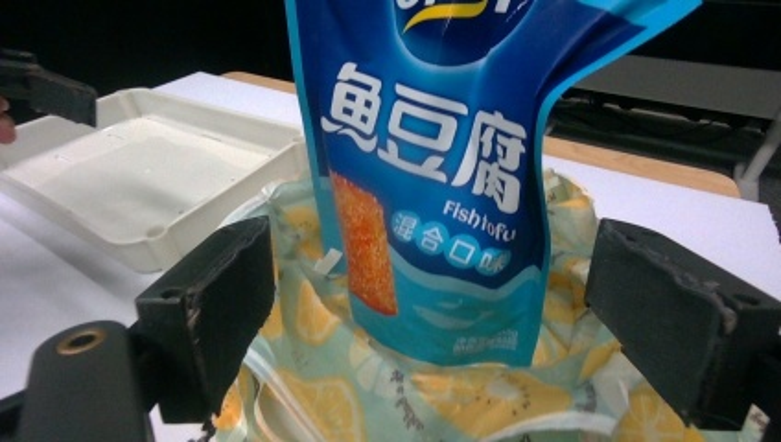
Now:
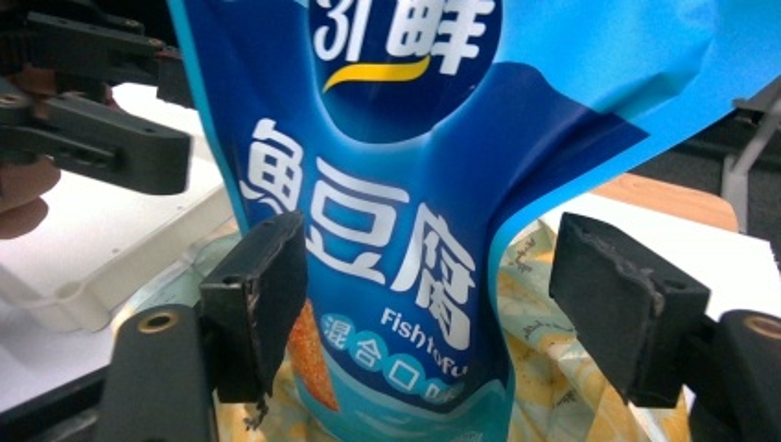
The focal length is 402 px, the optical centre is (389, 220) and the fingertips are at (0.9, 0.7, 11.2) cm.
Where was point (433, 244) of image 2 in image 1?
[489, 137]
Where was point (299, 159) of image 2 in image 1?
[377, 90]
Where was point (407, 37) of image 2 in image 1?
out of view
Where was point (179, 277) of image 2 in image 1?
[261, 206]
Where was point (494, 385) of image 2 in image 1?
[532, 272]
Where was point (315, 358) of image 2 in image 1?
[380, 262]
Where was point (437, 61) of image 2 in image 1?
[493, 2]
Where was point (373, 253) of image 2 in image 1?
[437, 156]
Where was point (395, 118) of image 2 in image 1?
[460, 47]
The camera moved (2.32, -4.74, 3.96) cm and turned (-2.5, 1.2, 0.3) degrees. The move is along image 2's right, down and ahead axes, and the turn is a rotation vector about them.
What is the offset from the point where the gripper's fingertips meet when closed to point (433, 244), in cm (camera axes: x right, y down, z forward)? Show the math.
Match in image 1: (489, 137)
Lens distortion: small
Corrected for the turn = (489, 137) rotated by (2.5, -1.2, -0.3) degrees = (481, 118)
Disparity in y = 118 - 244 = -126 px
Pixels from centre = 118 - 220 = -102 px
Depth = (focal length * move down - pixels from centre * move ahead) / disparity = (402 * (-4.74) - (-102) * 3.96) / (-126) = (-1905.48 - (-403.92)) / (-126) = -1501.56 / (-126) = 11.9 cm
Right of the camera = (x - centre x) * depth / focal length = (433 - 389) * 11.9 / 402 = 1.3 cm
Down from the camera = (y - centre y) * depth / focal length = (244 - 220) * 11.9 / 402 = 0.7 cm
Offset = (right, down, depth) - fingertips = (1.3, 0.7, 11.9) - (0.9, 0.7, 11.2) = (0.4, 0.0, 0.7) cm
If I closed now, would that point be between the fingertips? maybe
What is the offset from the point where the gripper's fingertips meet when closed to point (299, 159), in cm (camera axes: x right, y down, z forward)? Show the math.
Match in image 1: (377, 90)
Lens distortion: small
Corrected for the turn = (377, 90) rotated by (2.5, -1.2, -0.3) degrees = (368, 70)
Disparity in y = 70 - 159 = -89 px
Pixels from centre = 70 - 220 = -150 px
Depth = (focal length * move down - pixels from centre * move ahead) / disparity = (402 * (-4.74) - (-150) * 3.96) / (-89) = (-1905.48 - (-594)) / (-89) = -1311.48 / (-89) = 14.7 cm
Right of the camera = (x - centre x) * depth / focal length = (299 - 389) * 14.7 / 402 = -3.3 cm
Down from the camera = (y - centre y) * depth / focal length = (159 - 220) * 14.7 / 402 = -2.2 cm
Offset = (right, down, depth) - fingertips = (-3.3, -2.2, 14.7) - (0.9, 0.7, 11.2) = (-4.2, -2.9, 3.5) cm
If I closed now, would that point be between the fingertips? no
